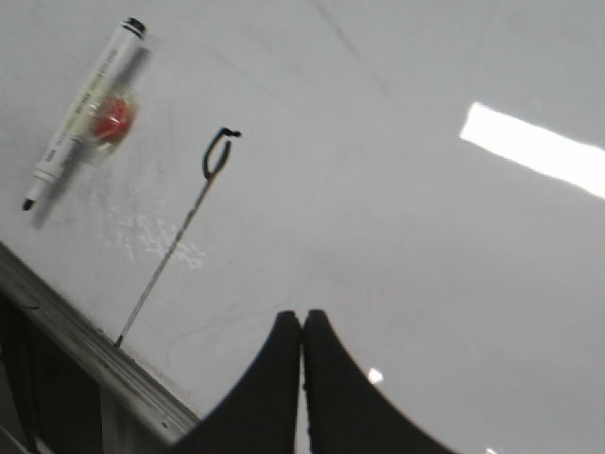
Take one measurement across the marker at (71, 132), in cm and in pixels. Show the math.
Physical size ≈ 14.4 cm
Endpoints: (26, 210), (137, 20)
Apparent size = √((137 − 26)² + (210 − 20)²) = 220 px
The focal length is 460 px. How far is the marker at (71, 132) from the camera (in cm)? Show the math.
Depth = focal length × physical size / apparent size = 460 × 14.4 / 220 = 30.1 cm
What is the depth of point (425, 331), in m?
0.229
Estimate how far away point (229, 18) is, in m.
0.314
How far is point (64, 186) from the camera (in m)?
0.309
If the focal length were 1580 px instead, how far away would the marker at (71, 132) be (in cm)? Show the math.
Depth = focal length × physical size / apparent size = 1580 × 14.4 / 220 = 103.4 cm
